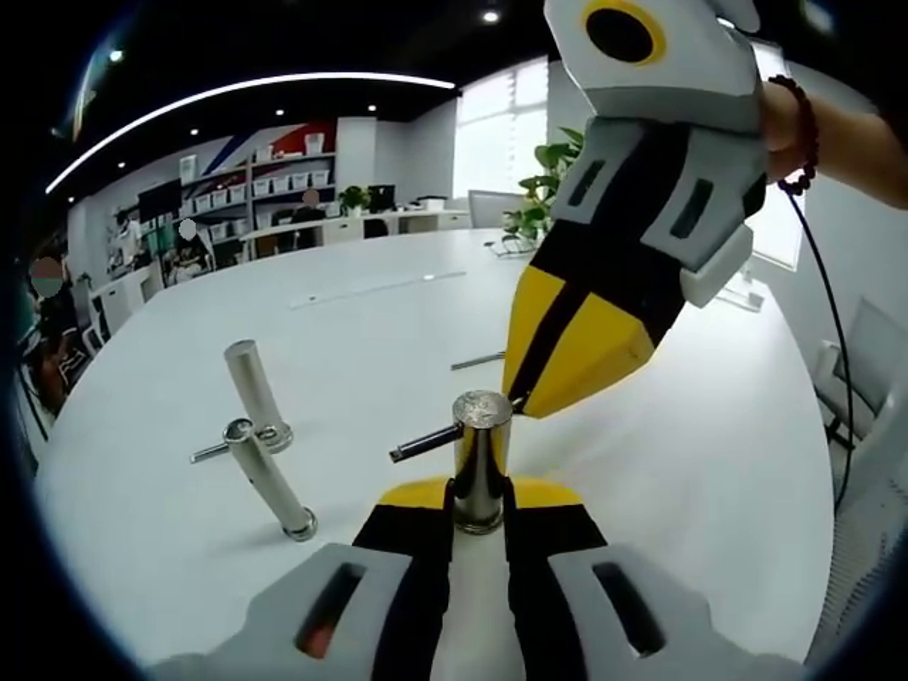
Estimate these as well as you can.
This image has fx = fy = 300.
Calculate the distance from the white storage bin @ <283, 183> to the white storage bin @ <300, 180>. 30.7 centimetres
